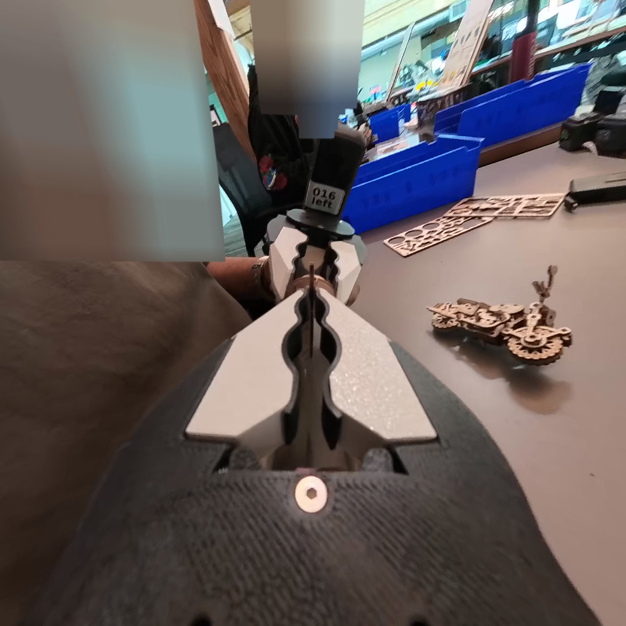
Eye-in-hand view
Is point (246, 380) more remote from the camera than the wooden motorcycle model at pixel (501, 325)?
no

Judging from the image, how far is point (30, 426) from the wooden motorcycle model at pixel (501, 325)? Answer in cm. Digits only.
33.2

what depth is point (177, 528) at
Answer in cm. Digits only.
4.5

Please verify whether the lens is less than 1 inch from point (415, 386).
no

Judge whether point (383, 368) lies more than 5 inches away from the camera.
no

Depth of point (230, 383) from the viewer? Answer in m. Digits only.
0.078

